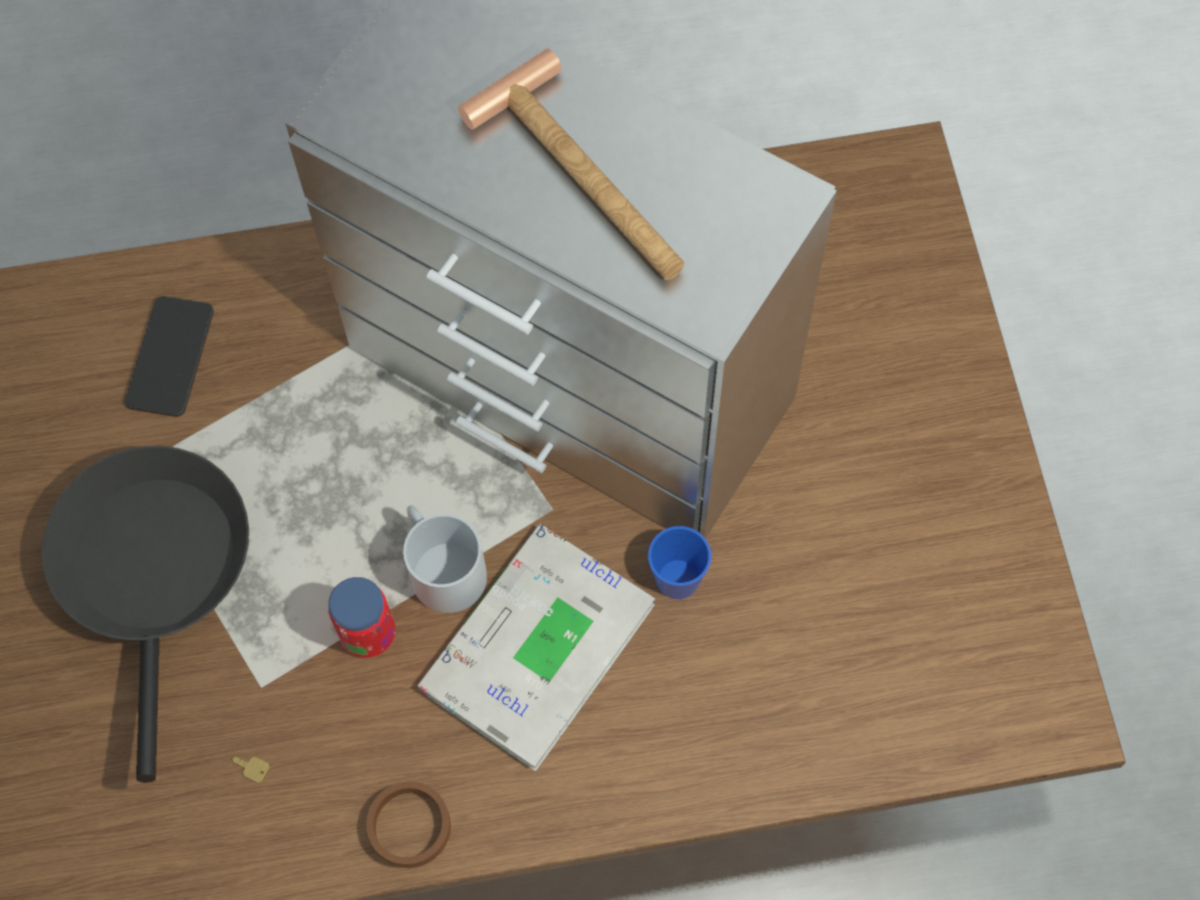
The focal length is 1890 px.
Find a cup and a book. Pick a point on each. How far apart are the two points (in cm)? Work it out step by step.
Cup: pixel (679, 561), depth ≈ 220.9 cm
Book: pixel (537, 646), depth ≈ 215.1 cm
Gap across the image ≈ 18.9 cm
Depth gap = 220.9 − 215.1 = 5.8 cm
Total distance = √(gap across the image² + depth gap²) = √(18.9² + 5.8²) = 19.8 cm
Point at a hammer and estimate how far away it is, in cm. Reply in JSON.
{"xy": [568, 153], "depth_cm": 184.0}
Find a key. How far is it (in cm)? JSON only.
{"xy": [253, 768], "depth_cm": 211.9}
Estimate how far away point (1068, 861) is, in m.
2.758
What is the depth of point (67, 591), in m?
2.179
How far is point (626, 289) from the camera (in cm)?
180.8
